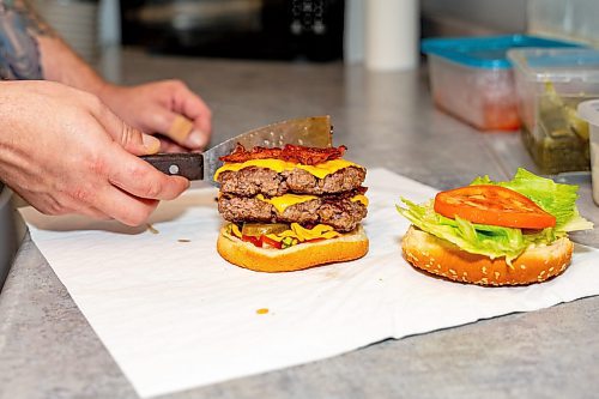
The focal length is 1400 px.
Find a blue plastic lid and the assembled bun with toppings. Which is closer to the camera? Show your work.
Blue plastic lid: at (485, 48), depth ≈ 143.2 cm
Assembled bun with toppings: at (494, 231), depth ≈ 87.0 cm
Compare the depths: 87.0 < 143.2
Answer: assembled bun with toppings
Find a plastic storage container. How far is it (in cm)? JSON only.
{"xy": [478, 77], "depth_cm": 129.8}
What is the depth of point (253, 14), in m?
1.823
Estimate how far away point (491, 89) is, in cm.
129.2
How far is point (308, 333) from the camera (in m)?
0.813
